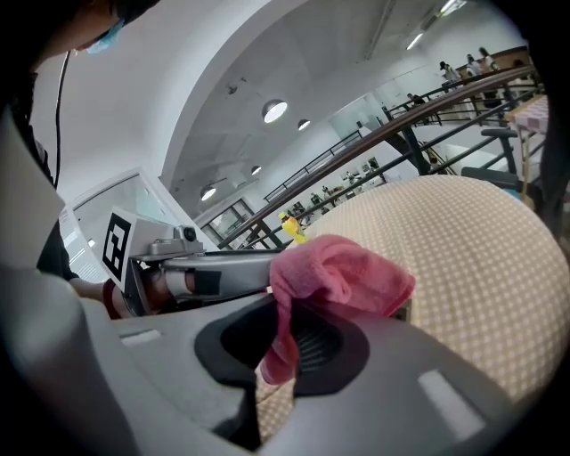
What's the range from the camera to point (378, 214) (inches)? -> About 18.5 in
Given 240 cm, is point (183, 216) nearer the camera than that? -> Yes
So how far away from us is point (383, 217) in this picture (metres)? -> About 0.437 m
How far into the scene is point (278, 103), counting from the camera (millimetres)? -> About 1821 mm
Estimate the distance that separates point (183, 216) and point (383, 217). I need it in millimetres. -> About 1887 mm
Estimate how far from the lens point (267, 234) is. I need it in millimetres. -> About 1372 mm
